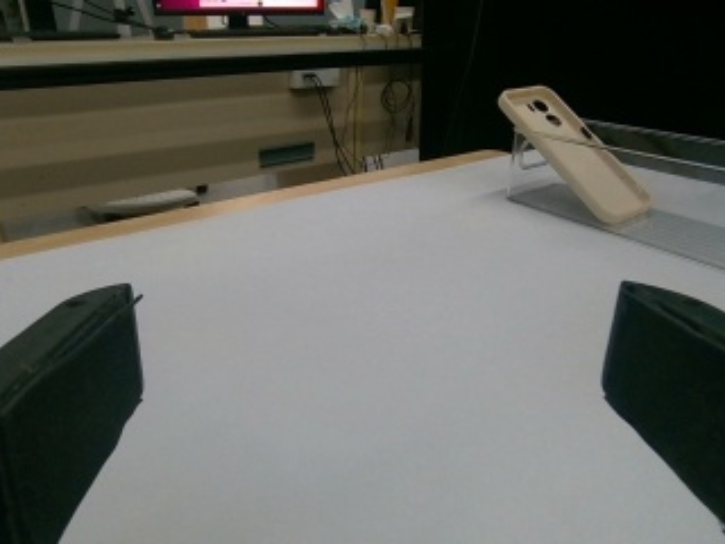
depth of the point at <325, 393>: 24.6 cm
the point at <57, 402> z-depth: 6.3 cm
the point at <377, 323> camera range: 30.6 cm
